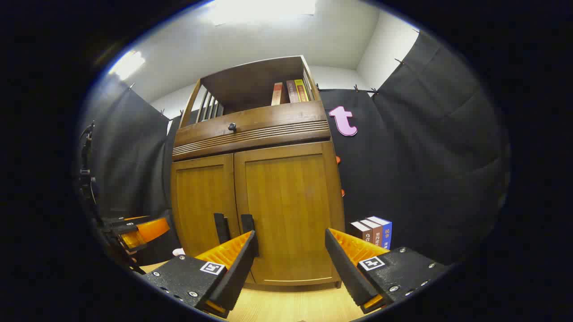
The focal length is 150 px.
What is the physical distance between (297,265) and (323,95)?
1.280 metres

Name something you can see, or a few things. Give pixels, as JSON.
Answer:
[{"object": "wooden floor", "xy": [290, 303]}]

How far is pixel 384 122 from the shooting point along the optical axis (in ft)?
3.086

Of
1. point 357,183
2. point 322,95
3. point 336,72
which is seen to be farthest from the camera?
point 336,72

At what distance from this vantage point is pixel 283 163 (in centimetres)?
39.5

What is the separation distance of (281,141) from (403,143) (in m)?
0.951

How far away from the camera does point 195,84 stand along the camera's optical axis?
0.572 m

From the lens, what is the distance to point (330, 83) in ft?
5.535

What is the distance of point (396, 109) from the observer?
2.654 feet

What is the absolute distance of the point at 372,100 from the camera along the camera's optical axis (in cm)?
104.6

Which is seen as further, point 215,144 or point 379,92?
point 379,92

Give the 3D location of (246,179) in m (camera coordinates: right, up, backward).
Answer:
(-0.117, -0.048, -0.398)

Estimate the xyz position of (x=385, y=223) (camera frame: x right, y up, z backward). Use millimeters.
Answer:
(348, -238, -381)

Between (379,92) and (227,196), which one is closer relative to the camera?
(227,196)

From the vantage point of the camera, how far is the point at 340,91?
1.070 m

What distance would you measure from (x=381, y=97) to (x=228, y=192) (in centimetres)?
140.8

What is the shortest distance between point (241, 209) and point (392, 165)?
102.3cm

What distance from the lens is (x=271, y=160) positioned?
1.316 feet
